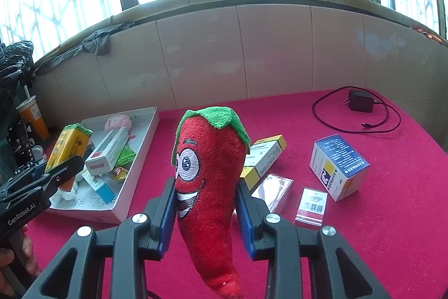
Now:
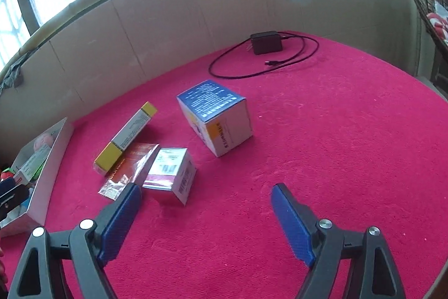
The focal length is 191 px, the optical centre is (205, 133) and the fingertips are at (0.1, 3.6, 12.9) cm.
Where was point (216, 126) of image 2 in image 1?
[349, 181]
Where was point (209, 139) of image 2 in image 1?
[339, 189]
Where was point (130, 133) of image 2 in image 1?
[268, 162]
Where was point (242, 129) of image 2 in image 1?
[356, 185]
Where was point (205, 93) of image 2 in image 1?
[340, 148]
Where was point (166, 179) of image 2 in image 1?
[315, 216]
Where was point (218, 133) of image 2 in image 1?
[347, 186]
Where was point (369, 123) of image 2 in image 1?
[423, 198]
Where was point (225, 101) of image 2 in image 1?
[357, 163]
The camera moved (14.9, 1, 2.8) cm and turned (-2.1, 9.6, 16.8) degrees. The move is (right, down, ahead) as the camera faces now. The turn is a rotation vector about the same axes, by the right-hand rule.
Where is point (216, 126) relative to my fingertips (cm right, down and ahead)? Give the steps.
Match in image 1: (349, 181)
Lens distortion: too large to triangulate
Estimated depth ≈ 18.9 cm
Right of the camera = (x − centre x) × depth / focal length = (216 − 205) × 18.9 / 191 = 1.1 cm
Down from the camera = (y − centre y) × depth / focal length = (126 − 133) × 18.9 / 191 = -0.7 cm
From the fingertips = (right, down, depth) − fingertips = (1.1, -0.7, 18.9) − (0.1, 3.6, 12.9) = (1.0, -4.3, 6.0) cm
Would the fingertips close on that exact spot? no
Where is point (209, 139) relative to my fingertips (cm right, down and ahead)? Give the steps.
Match in image 1: (339, 189)
Lens distortion: too large to triangulate
Estimated depth ≈ 20.3 cm
Right of the camera = (x − centre x) × depth / focal length = (209 − 205) × 20.3 / 191 = 0.4 cm
Down from the camera = (y − centre y) × depth / focal length = (139 − 133) × 20.3 / 191 = 0.6 cm
From the fingertips = (right, down, depth) − fingertips = (0.4, 0.6, 20.3) − (0.1, 3.6, 12.9) = (0.3, -3.0, 7.4) cm
Would the fingertips close on that exact spot? no
